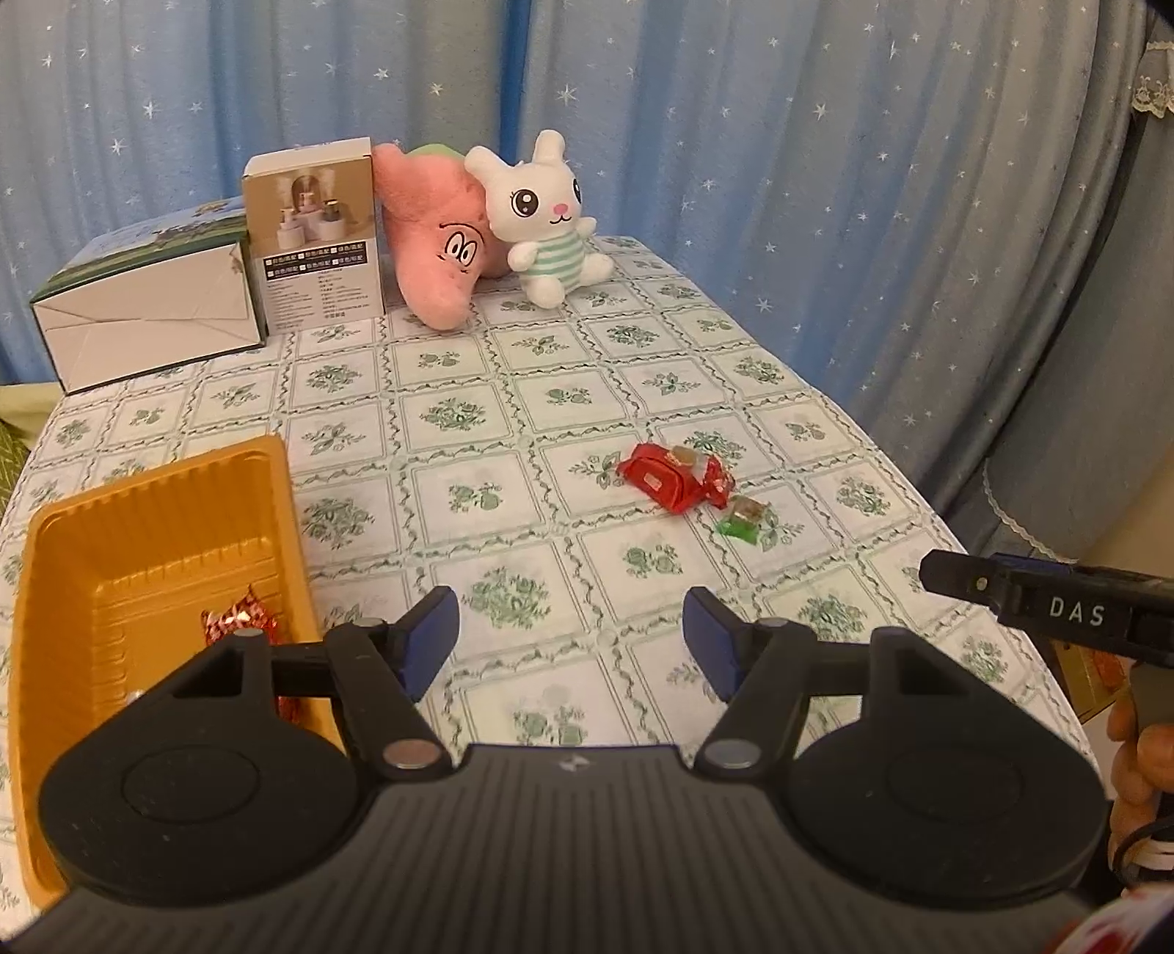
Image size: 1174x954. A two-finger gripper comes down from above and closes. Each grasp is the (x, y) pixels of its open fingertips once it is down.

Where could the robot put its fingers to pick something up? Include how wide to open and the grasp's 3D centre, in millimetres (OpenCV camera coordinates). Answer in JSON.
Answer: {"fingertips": [[644, 492], [705, 454]], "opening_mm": 71, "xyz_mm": [79, 6, 417]}

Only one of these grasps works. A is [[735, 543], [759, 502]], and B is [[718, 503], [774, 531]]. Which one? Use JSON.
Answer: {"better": "A", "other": "blocked"}

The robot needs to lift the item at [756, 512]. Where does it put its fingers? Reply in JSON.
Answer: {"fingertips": [[742, 488], [751, 556]]}

